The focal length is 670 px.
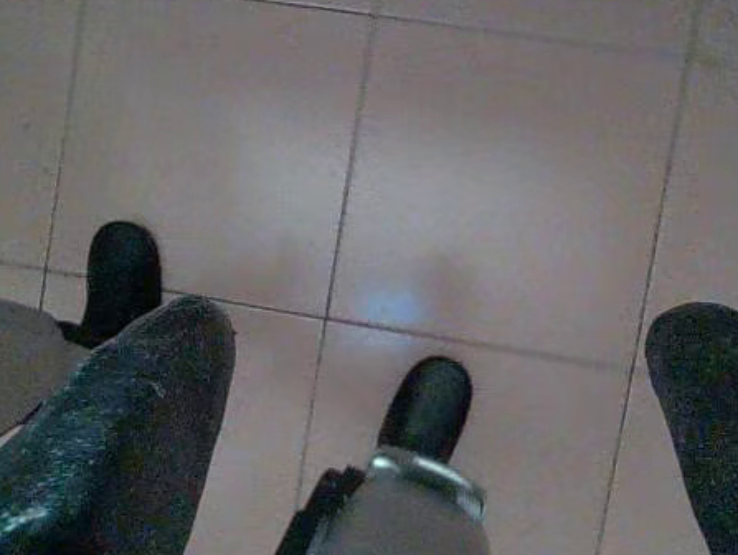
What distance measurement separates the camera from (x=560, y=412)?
629 mm

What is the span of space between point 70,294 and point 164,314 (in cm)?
65.9

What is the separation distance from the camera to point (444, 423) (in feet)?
2.081

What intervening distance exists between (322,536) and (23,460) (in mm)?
256

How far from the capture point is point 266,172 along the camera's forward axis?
2.158ft

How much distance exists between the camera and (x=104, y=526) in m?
0.062

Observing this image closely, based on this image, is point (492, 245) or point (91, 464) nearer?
point (91, 464)

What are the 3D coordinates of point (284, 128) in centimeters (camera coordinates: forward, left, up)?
(65.4, 8.2, 14.7)

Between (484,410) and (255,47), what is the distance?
1.383ft

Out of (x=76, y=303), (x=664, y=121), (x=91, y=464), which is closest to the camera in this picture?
(x=91, y=464)

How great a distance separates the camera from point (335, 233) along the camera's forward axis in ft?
2.137

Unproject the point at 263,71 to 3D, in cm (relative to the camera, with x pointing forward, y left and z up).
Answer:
(65.4, 10.4, 20.3)

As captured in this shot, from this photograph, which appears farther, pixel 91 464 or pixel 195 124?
pixel 195 124

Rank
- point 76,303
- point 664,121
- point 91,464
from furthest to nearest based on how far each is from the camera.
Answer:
point 76,303 > point 664,121 > point 91,464

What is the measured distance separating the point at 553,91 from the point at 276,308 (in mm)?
338

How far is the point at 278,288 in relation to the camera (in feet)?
2.176

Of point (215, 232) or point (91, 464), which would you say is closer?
point (91, 464)

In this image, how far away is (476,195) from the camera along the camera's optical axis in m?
0.631

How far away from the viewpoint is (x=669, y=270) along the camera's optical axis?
1.992 ft

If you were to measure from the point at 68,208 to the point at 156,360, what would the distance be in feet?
2.191

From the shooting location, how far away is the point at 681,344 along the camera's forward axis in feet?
0.306

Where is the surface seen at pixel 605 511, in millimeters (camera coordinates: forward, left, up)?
(625, -226, -223)

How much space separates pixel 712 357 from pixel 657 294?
0.571 meters
